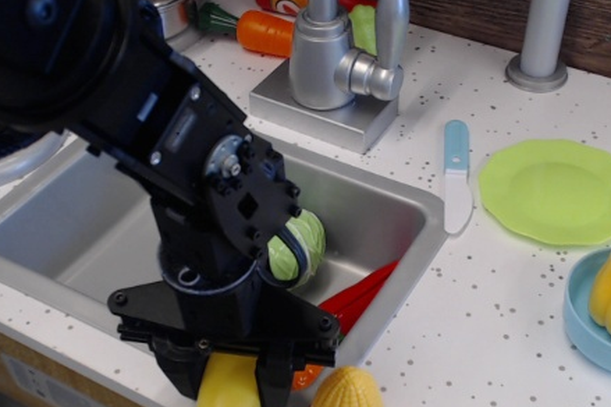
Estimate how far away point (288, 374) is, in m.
0.375
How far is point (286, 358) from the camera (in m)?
0.370
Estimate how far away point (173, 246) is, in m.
0.320
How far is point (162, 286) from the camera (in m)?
0.376
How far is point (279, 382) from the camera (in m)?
0.380
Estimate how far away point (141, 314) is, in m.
0.367
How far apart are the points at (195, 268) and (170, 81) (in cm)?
9.4
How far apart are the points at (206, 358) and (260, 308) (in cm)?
7.1
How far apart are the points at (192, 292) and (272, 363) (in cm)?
6.5
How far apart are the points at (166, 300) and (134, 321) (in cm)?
2.3
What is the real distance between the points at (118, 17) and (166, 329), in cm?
19.7
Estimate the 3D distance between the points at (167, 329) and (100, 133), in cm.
15.9
